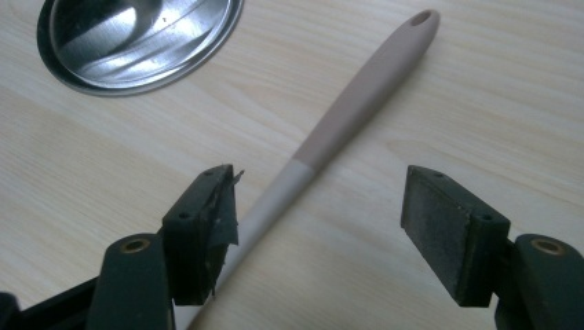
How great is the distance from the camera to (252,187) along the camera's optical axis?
0.162 m

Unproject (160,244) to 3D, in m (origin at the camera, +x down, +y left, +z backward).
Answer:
(0.017, 0.028, -0.064)

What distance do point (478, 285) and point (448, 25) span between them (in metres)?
0.167

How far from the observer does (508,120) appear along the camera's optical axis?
0.159 meters

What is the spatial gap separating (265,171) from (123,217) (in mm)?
82

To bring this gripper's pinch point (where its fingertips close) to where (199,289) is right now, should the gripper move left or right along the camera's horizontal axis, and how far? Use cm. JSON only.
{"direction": "left", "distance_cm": 3.1}

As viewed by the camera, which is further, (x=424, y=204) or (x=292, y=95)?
(x=292, y=95)

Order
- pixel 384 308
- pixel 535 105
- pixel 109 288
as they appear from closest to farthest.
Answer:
pixel 109 288, pixel 384 308, pixel 535 105

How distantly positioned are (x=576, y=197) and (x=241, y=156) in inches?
6.63

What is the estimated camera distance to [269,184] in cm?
16.1

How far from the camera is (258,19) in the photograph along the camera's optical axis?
19.8 centimetres

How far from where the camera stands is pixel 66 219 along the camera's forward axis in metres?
0.168

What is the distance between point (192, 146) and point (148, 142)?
28mm

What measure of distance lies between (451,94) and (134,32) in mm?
201

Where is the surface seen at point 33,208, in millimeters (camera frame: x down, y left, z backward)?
(25, 149, -172)

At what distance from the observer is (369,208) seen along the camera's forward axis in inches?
5.98

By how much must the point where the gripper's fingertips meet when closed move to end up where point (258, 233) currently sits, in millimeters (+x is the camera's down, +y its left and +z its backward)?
(28, 25, -37)

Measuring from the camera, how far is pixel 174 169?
170 millimetres

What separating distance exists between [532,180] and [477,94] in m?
0.053

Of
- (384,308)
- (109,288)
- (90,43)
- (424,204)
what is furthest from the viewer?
(90,43)

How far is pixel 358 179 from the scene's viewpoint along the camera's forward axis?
0.157 metres

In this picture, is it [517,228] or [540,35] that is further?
[540,35]

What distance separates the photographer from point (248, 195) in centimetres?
16.1

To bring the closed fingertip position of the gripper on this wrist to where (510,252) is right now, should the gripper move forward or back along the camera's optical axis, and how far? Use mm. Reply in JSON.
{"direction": "back", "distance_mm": 45}

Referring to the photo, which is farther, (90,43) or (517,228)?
(90,43)

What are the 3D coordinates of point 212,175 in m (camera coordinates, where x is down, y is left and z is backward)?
(0.003, 0.024, -0.090)

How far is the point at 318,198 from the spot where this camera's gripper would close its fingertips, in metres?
0.046
